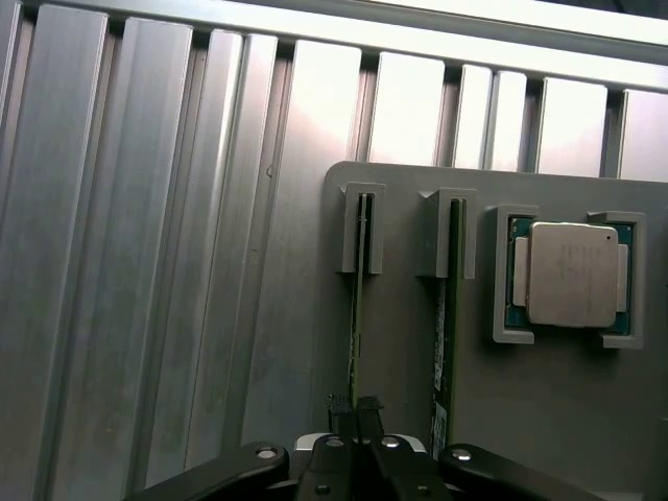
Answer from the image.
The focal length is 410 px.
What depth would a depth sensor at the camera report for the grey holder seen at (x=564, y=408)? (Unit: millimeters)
182 mm.
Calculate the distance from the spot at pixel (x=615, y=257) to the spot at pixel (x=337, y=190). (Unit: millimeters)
121 mm.
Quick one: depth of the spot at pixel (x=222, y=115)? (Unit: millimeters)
189 mm.
